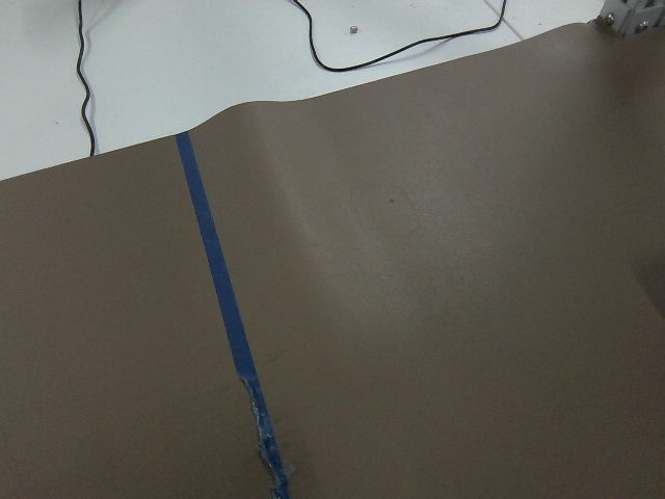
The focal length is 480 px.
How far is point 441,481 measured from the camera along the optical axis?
23.1 cm

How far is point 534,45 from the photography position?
1.337 ft

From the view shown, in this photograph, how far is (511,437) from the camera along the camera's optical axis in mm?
240

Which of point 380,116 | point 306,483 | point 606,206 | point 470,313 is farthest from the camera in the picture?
point 380,116

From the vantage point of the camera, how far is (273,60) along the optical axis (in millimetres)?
574

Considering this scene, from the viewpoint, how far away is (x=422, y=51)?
578mm

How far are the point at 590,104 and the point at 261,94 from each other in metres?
0.335

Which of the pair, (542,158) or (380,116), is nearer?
(542,158)

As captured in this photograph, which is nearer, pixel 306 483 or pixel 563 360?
pixel 306 483

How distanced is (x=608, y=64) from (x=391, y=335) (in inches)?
11.81

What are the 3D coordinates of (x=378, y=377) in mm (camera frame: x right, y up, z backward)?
(25, -67, -259)

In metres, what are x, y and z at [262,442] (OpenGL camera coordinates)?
(-0.036, -0.096, -0.244)

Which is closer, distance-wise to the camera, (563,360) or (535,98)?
(563,360)

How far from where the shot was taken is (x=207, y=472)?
23.7 centimetres

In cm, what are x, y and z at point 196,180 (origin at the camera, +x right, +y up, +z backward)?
(-9.5, 5.0, -33.8)

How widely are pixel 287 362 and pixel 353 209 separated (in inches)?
4.39

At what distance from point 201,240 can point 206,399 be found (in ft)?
0.339

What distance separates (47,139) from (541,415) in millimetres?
528

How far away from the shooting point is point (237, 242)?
1.015 ft

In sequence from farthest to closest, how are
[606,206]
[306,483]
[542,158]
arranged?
[542,158] > [606,206] > [306,483]

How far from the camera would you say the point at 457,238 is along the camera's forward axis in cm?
30.5

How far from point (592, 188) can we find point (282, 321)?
0.224 metres

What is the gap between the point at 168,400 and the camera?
25.7 centimetres
